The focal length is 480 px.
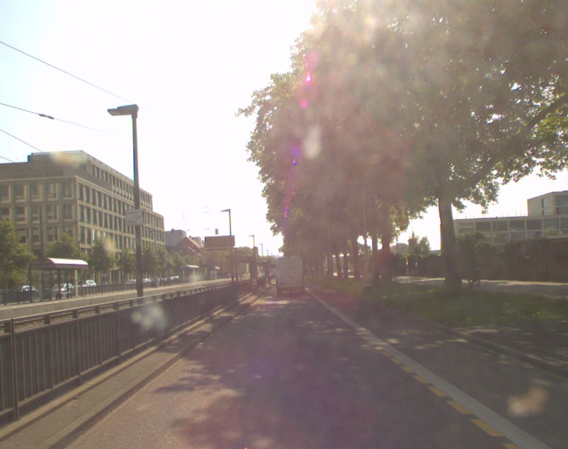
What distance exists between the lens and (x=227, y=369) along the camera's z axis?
290 inches

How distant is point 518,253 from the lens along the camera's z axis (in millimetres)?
33574

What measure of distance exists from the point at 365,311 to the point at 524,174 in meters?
14.3

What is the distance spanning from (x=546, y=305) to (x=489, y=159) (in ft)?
37.7

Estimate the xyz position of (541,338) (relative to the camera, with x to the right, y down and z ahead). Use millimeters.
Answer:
(4961, 2193, 9188)

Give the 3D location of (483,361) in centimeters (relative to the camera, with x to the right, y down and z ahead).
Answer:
(330, 226, 783)

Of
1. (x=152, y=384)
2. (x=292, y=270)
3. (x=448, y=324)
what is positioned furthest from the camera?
(x=292, y=270)

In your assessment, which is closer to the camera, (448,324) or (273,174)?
(448,324)

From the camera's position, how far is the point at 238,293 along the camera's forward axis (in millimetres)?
24963

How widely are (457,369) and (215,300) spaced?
11204 mm

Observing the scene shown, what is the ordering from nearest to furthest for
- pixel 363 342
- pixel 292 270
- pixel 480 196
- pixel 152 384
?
pixel 152 384 < pixel 363 342 < pixel 292 270 < pixel 480 196

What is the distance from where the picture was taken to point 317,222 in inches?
2787

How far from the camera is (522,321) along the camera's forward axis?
11808 mm

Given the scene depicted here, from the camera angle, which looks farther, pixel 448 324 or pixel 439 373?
pixel 448 324

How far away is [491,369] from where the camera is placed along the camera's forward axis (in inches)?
285

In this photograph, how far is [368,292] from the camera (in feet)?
88.1

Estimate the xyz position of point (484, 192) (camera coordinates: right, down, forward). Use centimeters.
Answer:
(1409, -207, 3455)

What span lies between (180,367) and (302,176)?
10560 millimetres

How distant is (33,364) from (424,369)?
17.7ft

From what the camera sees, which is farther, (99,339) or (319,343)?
(319,343)

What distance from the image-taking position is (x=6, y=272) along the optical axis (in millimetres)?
49408

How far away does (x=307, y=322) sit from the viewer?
14.5 meters

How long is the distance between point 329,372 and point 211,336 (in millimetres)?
5180
